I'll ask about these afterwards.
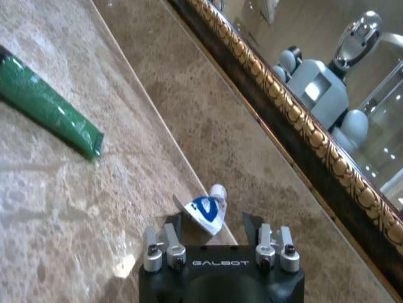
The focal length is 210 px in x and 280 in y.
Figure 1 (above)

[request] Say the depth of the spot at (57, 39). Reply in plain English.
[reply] From the lens, the spot at (57, 39) is about 28.7 centimeters away.
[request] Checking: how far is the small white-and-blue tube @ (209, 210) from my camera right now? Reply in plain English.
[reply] Measured from the camera, the small white-and-blue tube @ (209, 210) is 28.1 centimeters away.
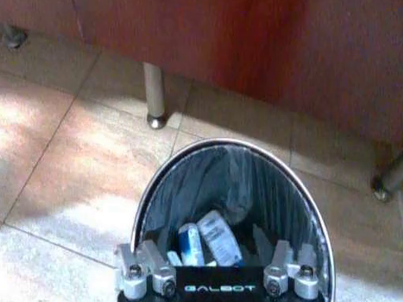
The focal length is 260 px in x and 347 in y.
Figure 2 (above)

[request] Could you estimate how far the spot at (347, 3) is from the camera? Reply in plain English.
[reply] The distance from the camera to the spot at (347, 3) comes out to 35.0 centimeters.
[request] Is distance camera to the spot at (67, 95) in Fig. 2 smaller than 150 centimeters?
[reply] yep
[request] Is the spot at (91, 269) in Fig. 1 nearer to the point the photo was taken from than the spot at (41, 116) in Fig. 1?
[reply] yep
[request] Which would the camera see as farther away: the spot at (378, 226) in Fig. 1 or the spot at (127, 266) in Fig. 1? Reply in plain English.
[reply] Of the spot at (378, 226) in Fig. 1 and the spot at (127, 266) in Fig. 1, the more remote from the camera is the spot at (378, 226) in Fig. 1.
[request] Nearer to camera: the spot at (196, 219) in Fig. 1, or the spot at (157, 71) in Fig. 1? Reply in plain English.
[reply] Of the spot at (196, 219) in Fig. 1 and the spot at (157, 71) in Fig. 1, the one in front from the camera's view is the spot at (196, 219) in Fig. 1.
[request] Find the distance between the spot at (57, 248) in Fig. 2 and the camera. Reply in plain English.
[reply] From where the picture was taken, the spot at (57, 248) in Fig. 2 is about 62.4 centimeters away.
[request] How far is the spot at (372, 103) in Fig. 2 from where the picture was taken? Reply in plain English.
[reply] The distance from the camera to the spot at (372, 103) in Fig. 2 comes out to 43.9 centimeters.
